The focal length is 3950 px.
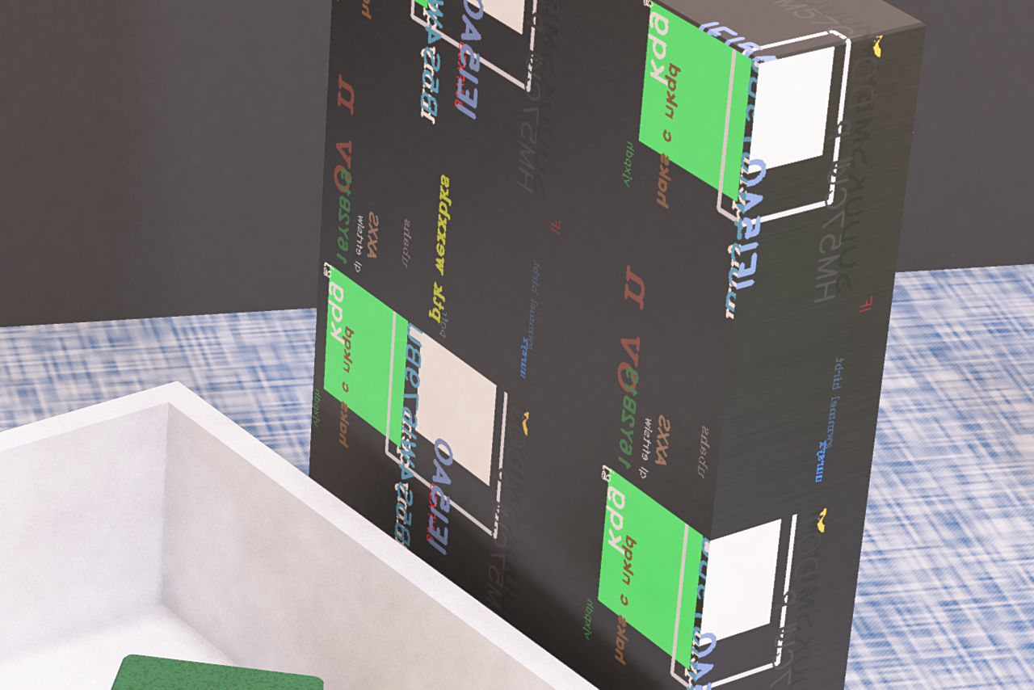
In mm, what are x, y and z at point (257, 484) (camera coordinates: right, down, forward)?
(-77, 41, 1173)

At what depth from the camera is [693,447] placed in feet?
3.37

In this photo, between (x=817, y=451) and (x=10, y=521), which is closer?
(x=817, y=451)

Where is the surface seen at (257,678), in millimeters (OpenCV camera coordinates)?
(-74, 95, 1128)

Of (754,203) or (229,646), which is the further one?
(229,646)

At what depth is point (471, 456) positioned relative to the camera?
1119 mm

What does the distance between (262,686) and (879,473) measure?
30.2 centimetres

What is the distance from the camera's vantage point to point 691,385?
1.02m

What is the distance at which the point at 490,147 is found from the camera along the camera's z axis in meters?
1.08

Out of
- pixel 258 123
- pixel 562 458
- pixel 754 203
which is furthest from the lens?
pixel 258 123

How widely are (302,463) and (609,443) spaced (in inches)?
11.22

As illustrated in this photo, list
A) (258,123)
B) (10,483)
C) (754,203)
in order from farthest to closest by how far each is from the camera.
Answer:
(258,123) → (10,483) → (754,203)

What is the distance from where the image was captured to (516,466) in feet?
3.61

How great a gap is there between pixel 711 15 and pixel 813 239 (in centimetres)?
6.4

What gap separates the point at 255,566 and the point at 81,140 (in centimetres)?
24.6

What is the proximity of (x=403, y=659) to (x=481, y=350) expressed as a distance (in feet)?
0.32

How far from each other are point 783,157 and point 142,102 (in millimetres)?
435

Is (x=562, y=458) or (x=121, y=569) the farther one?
(x=121, y=569)

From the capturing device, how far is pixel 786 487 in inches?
40.95

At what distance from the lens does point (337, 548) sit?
3.758 ft

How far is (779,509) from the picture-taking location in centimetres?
104.2

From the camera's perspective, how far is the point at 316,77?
1.39m

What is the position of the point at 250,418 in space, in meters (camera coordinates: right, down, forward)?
(-0.091, 0.025, 1.353)
